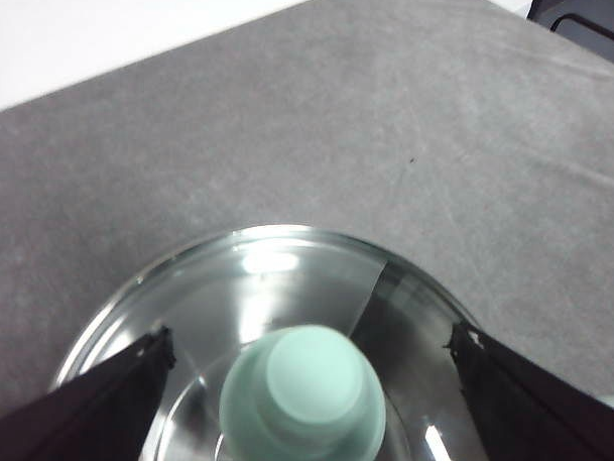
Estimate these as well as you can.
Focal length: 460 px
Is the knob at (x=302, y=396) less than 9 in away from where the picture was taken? yes
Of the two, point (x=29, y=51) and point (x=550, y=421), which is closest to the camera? point (x=550, y=421)
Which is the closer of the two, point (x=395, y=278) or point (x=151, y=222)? point (x=395, y=278)
